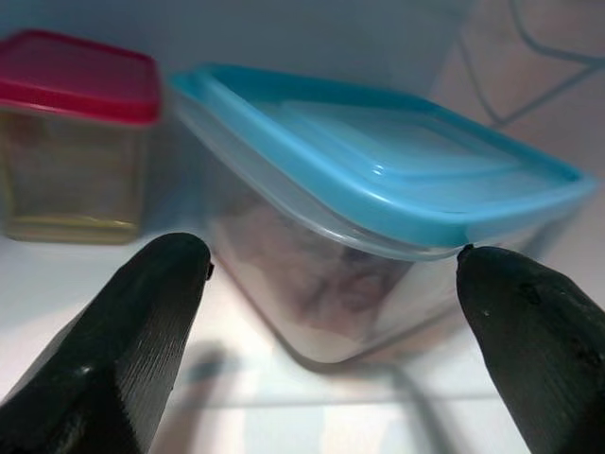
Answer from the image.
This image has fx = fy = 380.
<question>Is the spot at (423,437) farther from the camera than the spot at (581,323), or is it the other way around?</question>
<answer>the spot at (423,437)</answer>
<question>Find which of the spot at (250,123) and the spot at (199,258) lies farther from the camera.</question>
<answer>the spot at (250,123)</answer>
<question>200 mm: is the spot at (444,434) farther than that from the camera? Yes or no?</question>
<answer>no</answer>
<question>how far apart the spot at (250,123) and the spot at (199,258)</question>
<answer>49 mm</answer>
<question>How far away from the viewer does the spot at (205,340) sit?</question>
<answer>142 mm</answer>
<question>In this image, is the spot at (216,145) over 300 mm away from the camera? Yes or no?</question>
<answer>no</answer>
